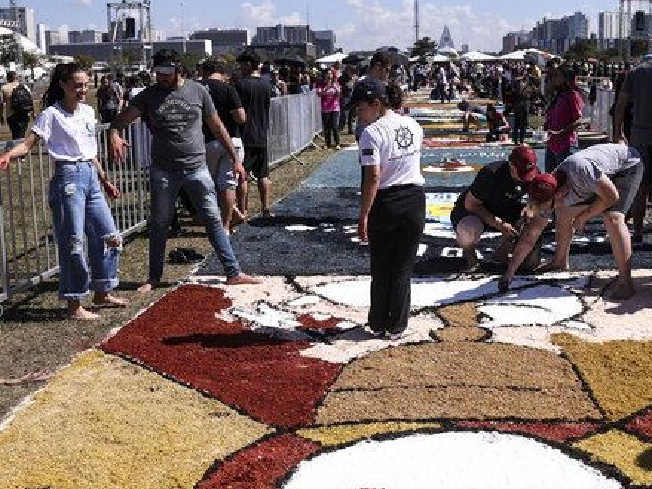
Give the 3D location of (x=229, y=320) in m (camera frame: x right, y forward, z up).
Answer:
(-0.69, 6.67, -0.55)

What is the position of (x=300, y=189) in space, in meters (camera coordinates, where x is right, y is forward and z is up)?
(-0.37, 13.87, 0.84)

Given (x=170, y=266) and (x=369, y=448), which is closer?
(x=369, y=448)

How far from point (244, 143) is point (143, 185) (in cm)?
129

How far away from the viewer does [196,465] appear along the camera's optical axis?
4.18m

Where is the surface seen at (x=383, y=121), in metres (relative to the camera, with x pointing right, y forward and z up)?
(0.37, 5.77, 0.79)

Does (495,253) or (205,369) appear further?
(495,253)

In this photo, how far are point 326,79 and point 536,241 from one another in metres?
18.6

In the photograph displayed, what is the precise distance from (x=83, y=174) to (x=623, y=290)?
13.6 ft

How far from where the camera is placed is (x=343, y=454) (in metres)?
4.24

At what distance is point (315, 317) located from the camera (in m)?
6.69

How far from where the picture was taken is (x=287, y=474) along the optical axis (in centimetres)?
406

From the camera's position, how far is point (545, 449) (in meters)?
4.17

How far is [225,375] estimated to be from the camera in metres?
5.44

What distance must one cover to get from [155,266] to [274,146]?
9.18m

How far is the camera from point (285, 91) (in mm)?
22341

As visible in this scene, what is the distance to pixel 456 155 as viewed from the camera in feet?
60.1

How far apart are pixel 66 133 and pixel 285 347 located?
7.37 feet

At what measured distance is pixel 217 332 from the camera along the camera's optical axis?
6364mm

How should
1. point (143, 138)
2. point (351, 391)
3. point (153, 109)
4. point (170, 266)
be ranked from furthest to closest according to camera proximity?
point (143, 138) > point (170, 266) > point (153, 109) > point (351, 391)

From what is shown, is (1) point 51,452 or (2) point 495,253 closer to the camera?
(1) point 51,452

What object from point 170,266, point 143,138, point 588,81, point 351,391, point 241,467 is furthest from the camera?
point 588,81

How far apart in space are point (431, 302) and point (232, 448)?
2.94 meters
